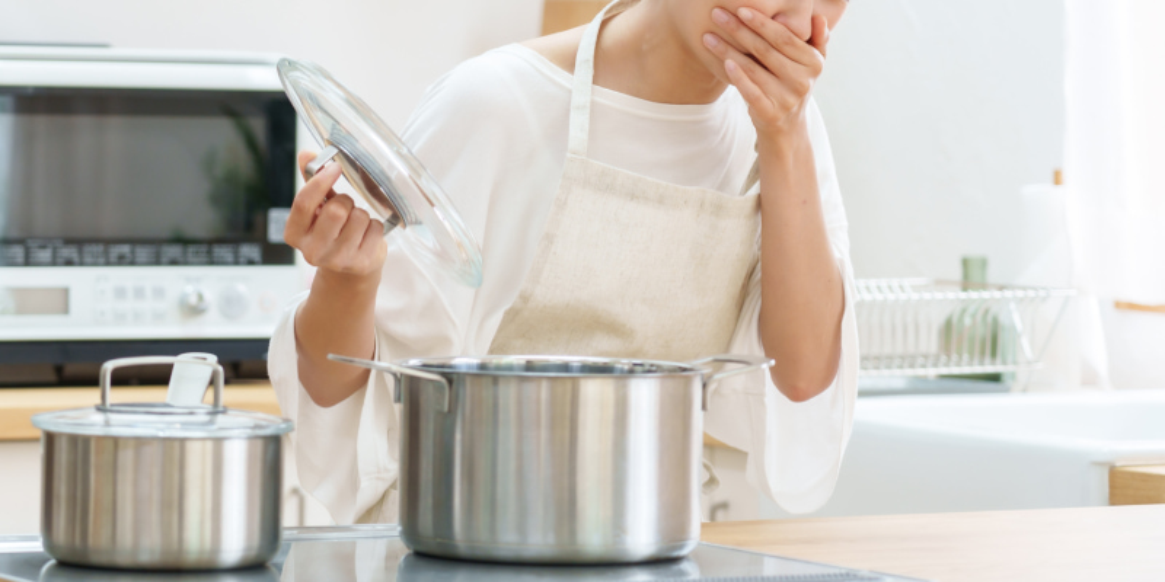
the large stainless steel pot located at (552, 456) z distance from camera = 1.3m
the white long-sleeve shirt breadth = 0.6m
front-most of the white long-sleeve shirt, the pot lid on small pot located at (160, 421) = the pot lid on small pot
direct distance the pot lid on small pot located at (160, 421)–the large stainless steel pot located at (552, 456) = 0.3m
